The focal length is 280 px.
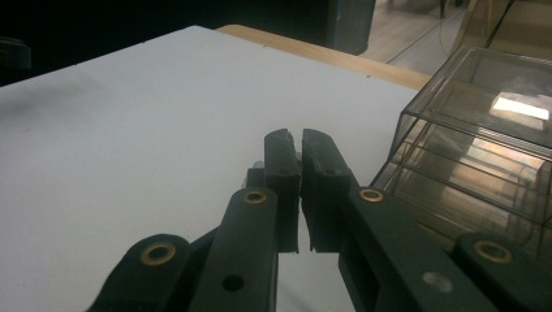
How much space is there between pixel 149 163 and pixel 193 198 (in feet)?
0.237

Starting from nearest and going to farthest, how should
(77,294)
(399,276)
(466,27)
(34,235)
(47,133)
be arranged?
(399,276), (77,294), (34,235), (47,133), (466,27)

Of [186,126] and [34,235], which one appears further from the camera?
[186,126]

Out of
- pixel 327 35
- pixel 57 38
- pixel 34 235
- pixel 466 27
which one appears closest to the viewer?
pixel 34 235

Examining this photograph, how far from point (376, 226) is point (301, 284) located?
147mm

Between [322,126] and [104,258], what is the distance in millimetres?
237

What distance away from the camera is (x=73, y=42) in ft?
2.680

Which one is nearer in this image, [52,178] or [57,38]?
[52,178]

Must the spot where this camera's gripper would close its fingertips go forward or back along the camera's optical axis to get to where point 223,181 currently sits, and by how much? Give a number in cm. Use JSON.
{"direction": "forward", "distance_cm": 15.1}

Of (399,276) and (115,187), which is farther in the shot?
(115,187)

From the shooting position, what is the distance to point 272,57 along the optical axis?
468 mm

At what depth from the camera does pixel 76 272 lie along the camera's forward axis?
0.198 m

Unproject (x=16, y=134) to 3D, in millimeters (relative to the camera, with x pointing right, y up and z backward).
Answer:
(-299, 24, -324)

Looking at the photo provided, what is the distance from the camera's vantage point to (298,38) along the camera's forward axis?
1439 mm

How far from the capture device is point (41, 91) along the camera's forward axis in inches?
15.84

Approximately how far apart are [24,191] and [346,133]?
31.8cm

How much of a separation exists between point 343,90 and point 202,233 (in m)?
0.261

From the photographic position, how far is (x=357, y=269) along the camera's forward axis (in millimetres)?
72

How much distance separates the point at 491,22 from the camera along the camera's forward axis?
115.4 cm

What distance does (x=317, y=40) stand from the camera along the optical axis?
1469mm

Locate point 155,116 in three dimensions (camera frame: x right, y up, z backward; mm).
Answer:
(-148, 49, -347)

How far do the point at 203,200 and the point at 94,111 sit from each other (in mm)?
227

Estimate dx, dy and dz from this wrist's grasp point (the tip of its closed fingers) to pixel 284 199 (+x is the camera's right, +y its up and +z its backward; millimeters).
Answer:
(-6, -6, 30)

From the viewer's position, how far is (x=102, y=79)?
42.8cm

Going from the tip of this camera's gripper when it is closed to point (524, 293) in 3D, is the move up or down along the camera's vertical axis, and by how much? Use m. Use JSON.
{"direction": "down", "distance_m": 0.017}

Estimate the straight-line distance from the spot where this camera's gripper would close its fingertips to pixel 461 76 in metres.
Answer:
0.152

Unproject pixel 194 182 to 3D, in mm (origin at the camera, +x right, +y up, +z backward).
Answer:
(-75, -25, -262)
